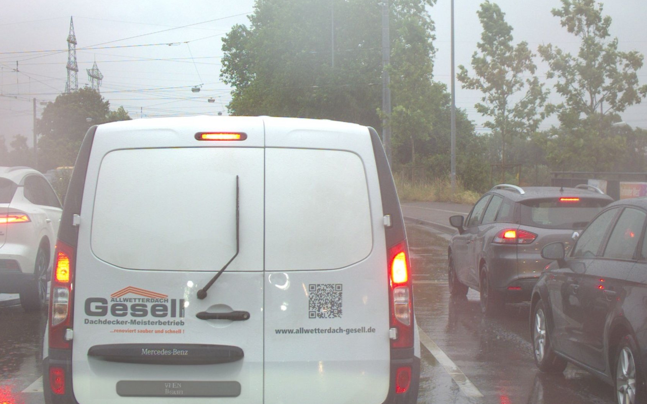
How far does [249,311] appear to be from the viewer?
577 centimetres

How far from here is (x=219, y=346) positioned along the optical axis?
18.8ft

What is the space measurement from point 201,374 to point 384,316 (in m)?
0.85

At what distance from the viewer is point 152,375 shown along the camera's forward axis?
5.73 meters

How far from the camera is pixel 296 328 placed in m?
5.76

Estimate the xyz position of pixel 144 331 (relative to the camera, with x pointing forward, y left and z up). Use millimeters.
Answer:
(5749, 784, -565)

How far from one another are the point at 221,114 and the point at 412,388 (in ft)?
4.82

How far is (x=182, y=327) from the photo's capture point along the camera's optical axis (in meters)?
5.76

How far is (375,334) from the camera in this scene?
19.1ft

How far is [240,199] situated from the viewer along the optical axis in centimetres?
576

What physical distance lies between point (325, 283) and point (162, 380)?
32.4 inches

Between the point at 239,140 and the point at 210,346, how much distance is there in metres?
0.91

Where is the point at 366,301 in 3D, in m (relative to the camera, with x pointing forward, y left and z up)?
(5.79, -0.19, -0.44)

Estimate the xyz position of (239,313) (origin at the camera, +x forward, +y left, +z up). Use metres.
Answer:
(5.75, 0.37, -0.49)

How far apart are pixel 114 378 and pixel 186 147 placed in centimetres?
106

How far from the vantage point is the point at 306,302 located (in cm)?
579

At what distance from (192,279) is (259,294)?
0.30 meters

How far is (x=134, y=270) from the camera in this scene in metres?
5.76
